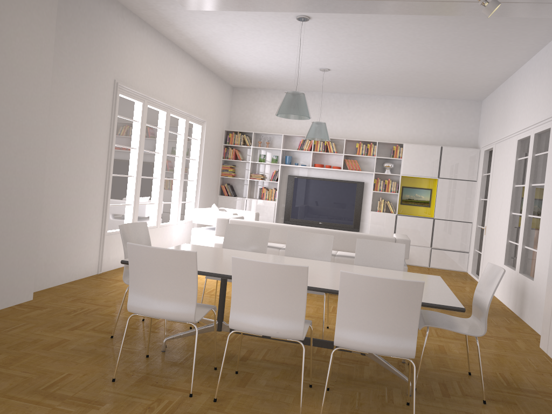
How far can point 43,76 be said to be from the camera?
182 inches

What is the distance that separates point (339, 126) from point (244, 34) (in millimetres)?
4057

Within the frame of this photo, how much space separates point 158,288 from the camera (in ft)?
10.0

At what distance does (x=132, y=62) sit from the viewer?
6.53 metres

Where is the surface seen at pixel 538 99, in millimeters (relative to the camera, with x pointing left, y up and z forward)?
(-3419, 1262, 6218)

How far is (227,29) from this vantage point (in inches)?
266

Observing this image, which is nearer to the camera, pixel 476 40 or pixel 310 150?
pixel 476 40

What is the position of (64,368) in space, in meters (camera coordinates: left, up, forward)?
(1.44, -1.17, 3.25)

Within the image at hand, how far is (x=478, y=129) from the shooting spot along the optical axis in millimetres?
9867

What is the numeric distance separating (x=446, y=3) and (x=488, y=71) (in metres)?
3.36

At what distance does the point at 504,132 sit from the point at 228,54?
4739 millimetres

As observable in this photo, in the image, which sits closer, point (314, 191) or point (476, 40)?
point (476, 40)

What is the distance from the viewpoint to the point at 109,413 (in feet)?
8.92

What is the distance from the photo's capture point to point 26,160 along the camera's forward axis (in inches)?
177

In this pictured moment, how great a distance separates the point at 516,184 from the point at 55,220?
6.20 metres

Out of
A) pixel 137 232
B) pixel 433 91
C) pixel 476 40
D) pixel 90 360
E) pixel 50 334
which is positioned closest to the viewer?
pixel 90 360

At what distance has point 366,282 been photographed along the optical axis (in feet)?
8.93

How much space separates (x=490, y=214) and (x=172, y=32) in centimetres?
598

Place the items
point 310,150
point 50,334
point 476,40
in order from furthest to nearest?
1. point 310,150
2. point 476,40
3. point 50,334

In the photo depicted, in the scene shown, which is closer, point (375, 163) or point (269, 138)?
point (375, 163)

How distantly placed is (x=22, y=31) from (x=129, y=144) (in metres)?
2.60

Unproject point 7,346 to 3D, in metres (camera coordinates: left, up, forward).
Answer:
(1.99, -1.11, 3.53)

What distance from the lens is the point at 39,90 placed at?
15.0 ft
